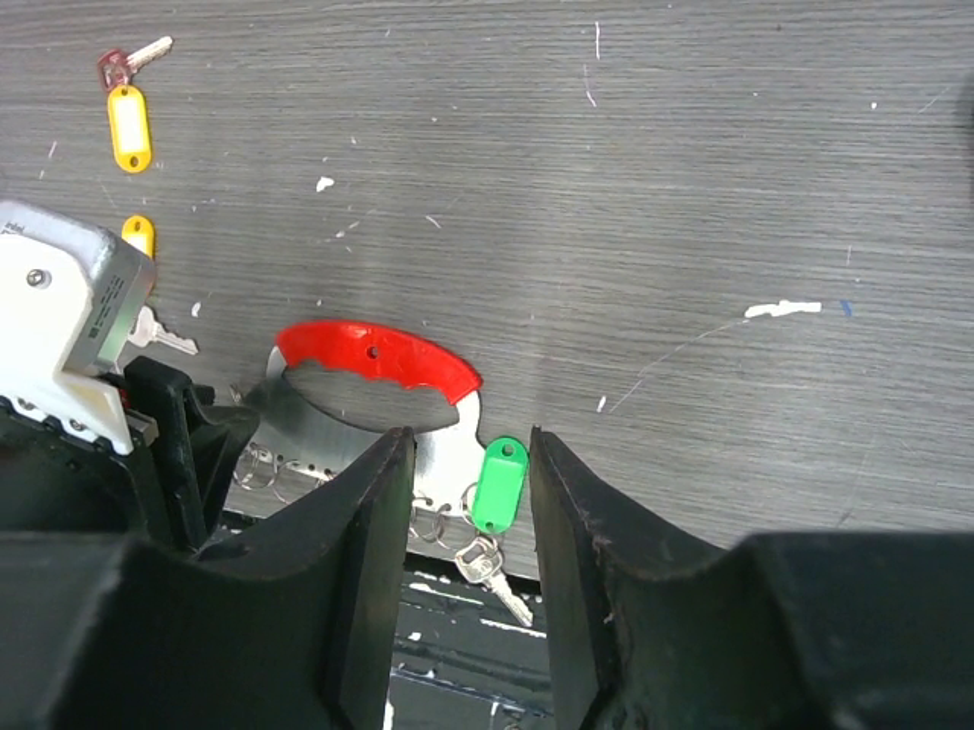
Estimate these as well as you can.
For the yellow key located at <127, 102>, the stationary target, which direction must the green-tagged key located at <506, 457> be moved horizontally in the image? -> left
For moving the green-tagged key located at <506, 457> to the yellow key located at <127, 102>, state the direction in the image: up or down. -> up
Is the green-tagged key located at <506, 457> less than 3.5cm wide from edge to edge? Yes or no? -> yes
